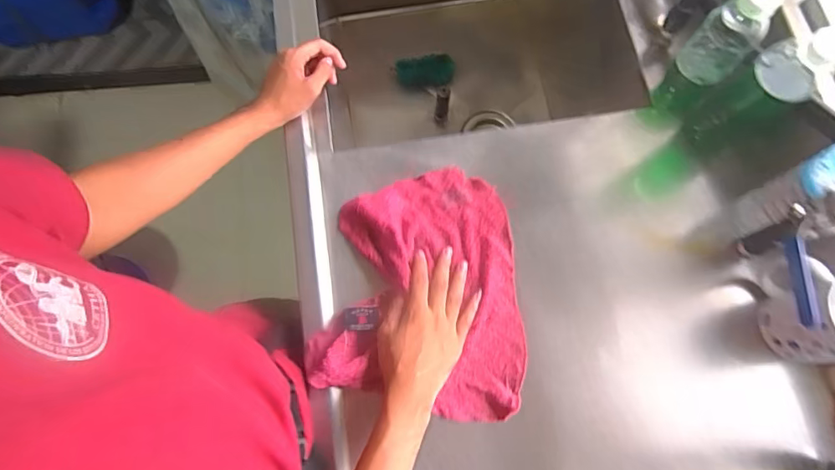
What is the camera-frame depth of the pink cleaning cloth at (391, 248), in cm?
56.4
